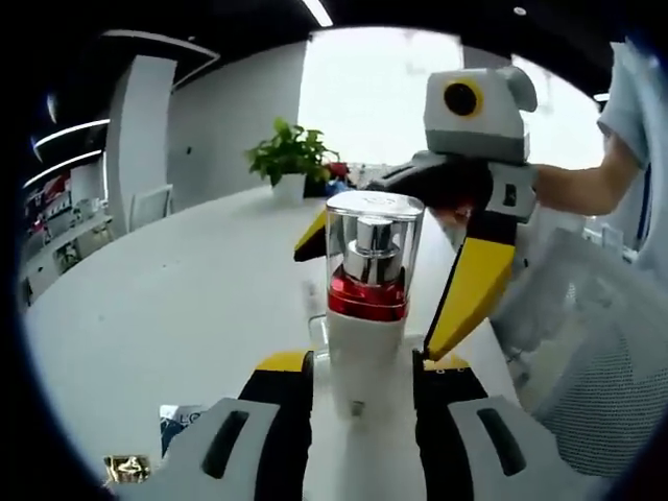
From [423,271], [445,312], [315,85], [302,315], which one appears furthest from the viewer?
[315,85]

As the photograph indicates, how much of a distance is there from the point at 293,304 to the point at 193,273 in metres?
0.23

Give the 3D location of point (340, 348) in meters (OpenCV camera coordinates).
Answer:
(-0.008, 0.045, 0.103)

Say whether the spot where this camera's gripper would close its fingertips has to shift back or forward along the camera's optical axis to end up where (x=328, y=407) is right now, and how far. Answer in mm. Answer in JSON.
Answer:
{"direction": "forward", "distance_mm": 32}

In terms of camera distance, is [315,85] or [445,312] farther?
[315,85]

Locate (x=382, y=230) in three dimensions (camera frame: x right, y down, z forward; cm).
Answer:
(0.9, -1.0, 8.1)

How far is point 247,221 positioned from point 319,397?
2.051 feet

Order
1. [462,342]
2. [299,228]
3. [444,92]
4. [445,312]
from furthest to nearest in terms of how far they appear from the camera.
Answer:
[299,228] → [462,342] → [444,92] → [445,312]

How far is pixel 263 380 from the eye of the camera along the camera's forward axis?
73 mm

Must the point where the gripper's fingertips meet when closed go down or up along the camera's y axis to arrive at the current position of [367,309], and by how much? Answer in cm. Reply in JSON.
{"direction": "up", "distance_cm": 2.8}

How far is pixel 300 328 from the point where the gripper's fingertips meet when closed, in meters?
0.14

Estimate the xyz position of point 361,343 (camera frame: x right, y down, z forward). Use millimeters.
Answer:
(2, 41, 98)

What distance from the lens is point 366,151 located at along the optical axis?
6.557ft

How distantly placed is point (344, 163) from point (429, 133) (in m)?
1.32

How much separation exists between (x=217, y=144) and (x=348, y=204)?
113.46 inches

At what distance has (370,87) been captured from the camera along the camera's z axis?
1733 millimetres

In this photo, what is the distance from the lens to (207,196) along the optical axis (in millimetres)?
2274

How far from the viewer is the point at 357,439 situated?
12.9cm

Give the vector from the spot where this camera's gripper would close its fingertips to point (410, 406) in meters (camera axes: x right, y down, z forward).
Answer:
(0.050, 0.081, 0.034)

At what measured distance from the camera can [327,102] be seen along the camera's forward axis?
6.032 feet

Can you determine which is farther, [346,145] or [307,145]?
[346,145]

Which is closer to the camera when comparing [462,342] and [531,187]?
[531,187]

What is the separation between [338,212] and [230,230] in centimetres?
60.5

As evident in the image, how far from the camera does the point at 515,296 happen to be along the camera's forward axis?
0.23 meters

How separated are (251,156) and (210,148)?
6.672ft

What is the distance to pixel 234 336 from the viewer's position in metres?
0.22

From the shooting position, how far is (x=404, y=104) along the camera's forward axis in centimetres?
176.7
